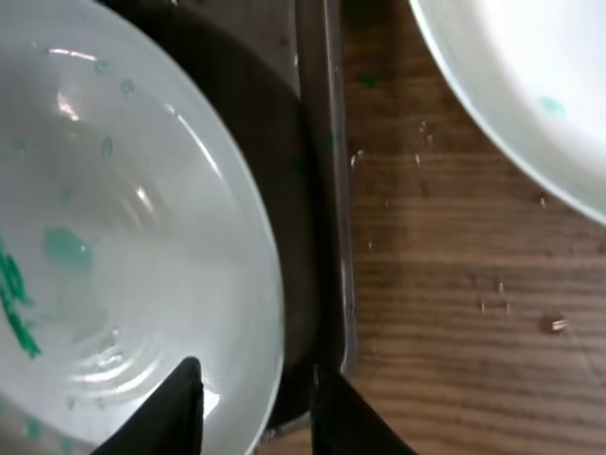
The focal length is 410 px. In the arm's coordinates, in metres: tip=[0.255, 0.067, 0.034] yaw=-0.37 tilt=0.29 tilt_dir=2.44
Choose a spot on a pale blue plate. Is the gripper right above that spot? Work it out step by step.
Pale blue plate: pixel (72, 240)
Spot straight below the gripper: (286, 307)
Offset right in the image ≈ -0.078 m
Offset up in the image ≈ 0.011 m
Image right, in the arm's axes = (cos(yaw), sin(yaw)) = (cos(-0.37), sin(-0.37)) = (0.932, -0.362)
Image up, in the arm's axes = (-sin(yaw), cos(yaw)) = (0.362, 0.932)
Move = offset right · image right + offset up · image up = -0.078 · (0.932, -0.362) + 0.011 · (0.362, 0.932) = (-0.069, 0.038) m
New position = tip + move = (0.255, 0.067) + (-0.069, 0.038) = (0.186, 0.105) m
Distance to move = √((-0.069)² + 0.038²) = 0.079 m
Lined up (within 0.02 m)? 0.079 ≥ 0.02, so no
